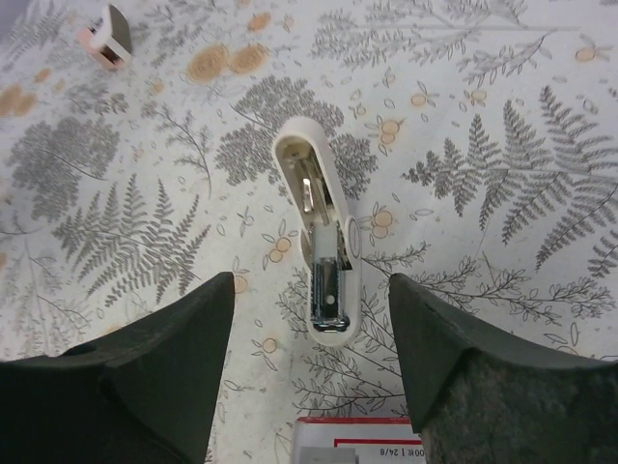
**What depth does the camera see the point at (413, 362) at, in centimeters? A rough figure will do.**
11 cm

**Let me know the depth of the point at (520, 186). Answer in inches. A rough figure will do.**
7 in

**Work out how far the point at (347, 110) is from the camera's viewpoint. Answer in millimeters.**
245 mm

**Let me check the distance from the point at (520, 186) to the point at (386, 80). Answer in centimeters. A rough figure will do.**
11 cm

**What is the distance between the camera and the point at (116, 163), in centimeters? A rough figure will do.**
31 cm

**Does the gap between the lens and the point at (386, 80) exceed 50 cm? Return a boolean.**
false

